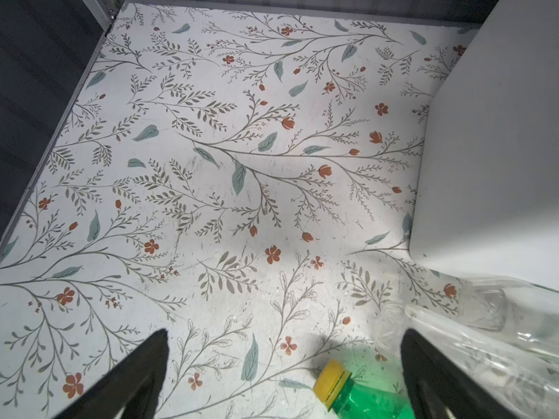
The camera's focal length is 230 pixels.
range to the spot at pixel [186, 340] (centimetres): 21.9
camera depth of the spot at pixel [296, 93] (centimetres): 30.1
farther from lens, the spot at pixel [541, 116] or the spot at pixel [47, 261]: spot at pixel [47, 261]
the spot at pixel [294, 137] camera range (centimetres): 28.1
camera depth of the spot at pixel [137, 295] (centimetres): 23.4
